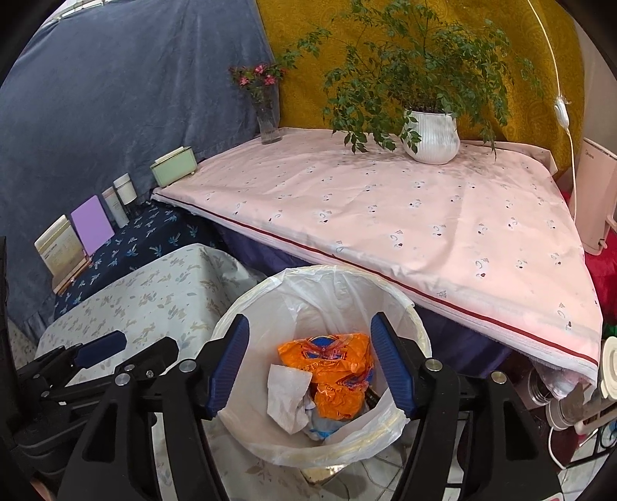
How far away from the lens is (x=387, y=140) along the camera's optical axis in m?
0.52

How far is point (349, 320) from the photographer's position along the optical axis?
0.37 m

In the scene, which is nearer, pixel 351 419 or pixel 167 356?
pixel 167 356

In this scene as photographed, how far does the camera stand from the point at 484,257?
254mm

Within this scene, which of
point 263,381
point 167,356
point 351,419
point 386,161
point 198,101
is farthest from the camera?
point 198,101

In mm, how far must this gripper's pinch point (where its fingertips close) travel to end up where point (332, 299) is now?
232

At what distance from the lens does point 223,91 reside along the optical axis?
2.912 ft

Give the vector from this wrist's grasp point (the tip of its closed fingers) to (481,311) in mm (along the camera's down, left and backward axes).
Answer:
(21, -185, -79)

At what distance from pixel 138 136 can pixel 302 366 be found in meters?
1.09

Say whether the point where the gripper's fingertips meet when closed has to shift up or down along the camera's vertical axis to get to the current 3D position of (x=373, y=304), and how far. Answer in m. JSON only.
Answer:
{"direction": "down", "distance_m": 0.026}

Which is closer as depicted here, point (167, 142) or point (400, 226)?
point (400, 226)

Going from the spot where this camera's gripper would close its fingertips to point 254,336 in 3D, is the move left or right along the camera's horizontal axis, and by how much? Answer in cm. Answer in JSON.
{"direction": "left", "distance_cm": 8.3}

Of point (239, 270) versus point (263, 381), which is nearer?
point (263, 381)

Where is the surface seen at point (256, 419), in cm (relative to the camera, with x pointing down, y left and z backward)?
(20.4, 6.9, -24.9)

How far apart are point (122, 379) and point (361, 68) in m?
0.85

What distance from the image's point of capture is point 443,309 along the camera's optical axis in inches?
9.43

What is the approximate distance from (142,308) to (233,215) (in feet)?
0.85

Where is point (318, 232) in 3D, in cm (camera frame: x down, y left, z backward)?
(-4.0, -1.2, -35.1)

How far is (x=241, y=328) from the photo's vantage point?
0.11 meters

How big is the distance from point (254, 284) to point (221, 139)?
0.86m

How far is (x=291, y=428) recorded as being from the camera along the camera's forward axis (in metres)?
0.29

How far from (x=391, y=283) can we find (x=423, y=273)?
0.04 meters

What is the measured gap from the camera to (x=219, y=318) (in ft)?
1.14

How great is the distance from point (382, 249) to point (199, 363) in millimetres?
266

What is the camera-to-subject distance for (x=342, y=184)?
0.49 meters

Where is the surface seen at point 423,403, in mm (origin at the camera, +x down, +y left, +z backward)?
(48, -38, -63)

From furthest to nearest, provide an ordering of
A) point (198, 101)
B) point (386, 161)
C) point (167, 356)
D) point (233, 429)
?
1. point (198, 101)
2. point (386, 161)
3. point (233, 429)
4. point (167, 356)
